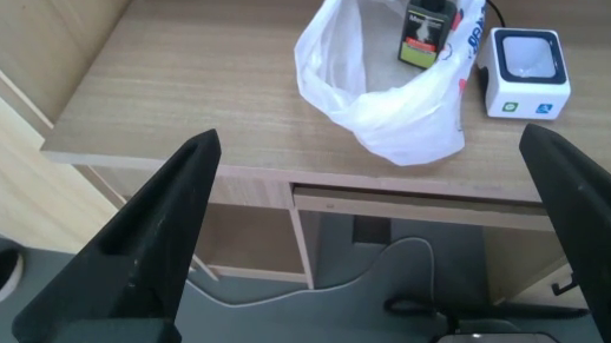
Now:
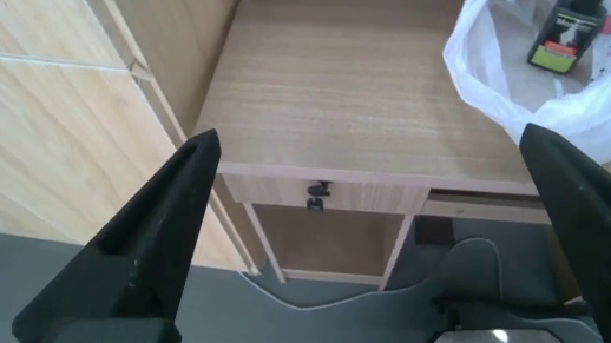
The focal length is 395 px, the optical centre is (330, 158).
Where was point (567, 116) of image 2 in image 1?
[384, 110]
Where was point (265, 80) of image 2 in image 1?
[136, 76]
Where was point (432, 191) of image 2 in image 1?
[294, 185]
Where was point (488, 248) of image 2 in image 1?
[424, 247]
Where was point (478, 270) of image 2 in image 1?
[411, 270]
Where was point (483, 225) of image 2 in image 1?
[420, 225]
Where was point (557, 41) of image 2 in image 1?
[415, 38]
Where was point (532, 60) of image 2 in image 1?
[401, 57]
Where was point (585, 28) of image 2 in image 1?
[435, 25]
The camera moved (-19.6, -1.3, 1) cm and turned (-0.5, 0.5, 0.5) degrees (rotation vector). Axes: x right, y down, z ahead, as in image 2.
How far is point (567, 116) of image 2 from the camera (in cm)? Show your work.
In image 1: (384, 110)
Lens distortion: small
Without the rotation = (384, 110) rotated by (0.5, -0.5, -0.5) degrees = (380, 106)
Disparity in x = 380 - 567 = -187 px
Pixels from centre = 380 - 330 = 50 px
Depth = (focal length * move right - pixels from centre * move ahead) / disparity = (395 * (-19.6) - 50 * 1) / (-187) = (-7742 - 50) / (-187) = -7792 / (-187) = 41.7 cm
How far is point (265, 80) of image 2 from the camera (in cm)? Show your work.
In image 1: (136, 76)
Lens distortion: small
Without the rotation = (136, 76) rotated by (0.5, -0.5, -0.5) degrees = (131, 74)
Disparity in x = 131 - 265 = -134 px
Pixels from centre = 131 - 330 = -199 px
Depth = (focal length * move right - pixels from centre * move ahead) / disparity = (395 * (-19.6) - (-199) * 1) / (-134) = (-7742 - (-199)) / (-134) = -7543 / (-134) = 56.3 cm
